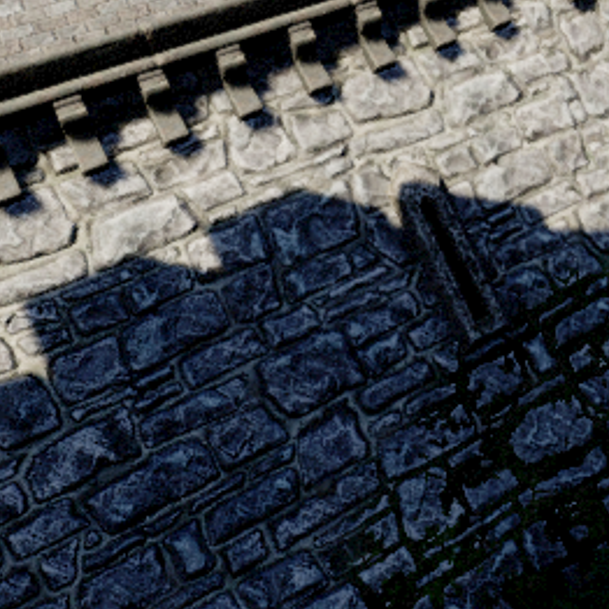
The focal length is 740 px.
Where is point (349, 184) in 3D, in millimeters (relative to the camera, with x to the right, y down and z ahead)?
(613, -1583, 9570)

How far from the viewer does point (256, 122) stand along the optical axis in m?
9.40

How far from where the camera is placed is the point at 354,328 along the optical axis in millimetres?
9364

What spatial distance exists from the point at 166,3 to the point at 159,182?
2.16m

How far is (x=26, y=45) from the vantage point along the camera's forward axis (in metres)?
8.40

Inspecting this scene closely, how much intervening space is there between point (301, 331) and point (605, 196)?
4922 mm

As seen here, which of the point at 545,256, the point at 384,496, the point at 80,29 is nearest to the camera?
the point at 80,29

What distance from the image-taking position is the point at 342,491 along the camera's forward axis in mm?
9106

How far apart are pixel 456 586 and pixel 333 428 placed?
7.95ft

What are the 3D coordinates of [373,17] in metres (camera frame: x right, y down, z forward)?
(0.93, -3.83, 9.51)

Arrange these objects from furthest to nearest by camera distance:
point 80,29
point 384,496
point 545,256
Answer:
1. point 545,256
2. point 384,496
3. point 80,29

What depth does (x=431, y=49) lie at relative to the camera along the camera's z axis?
10055 millimetres

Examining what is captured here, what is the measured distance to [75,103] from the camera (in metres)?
8.60

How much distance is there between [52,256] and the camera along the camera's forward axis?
8700mm

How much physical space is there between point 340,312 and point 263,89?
305 cm

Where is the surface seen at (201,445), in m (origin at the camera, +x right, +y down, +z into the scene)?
(-1.15, 1.56, 8.82)

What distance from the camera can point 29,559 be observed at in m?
8.34

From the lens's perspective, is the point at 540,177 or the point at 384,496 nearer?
the point at 384,496

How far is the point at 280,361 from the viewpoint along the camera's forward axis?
29.9 feet

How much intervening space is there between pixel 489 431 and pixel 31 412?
5.46 m

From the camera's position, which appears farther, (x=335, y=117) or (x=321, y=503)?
(x=335, y=117)

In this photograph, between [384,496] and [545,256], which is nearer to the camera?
[384,496]

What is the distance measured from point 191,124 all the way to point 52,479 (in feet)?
14.3
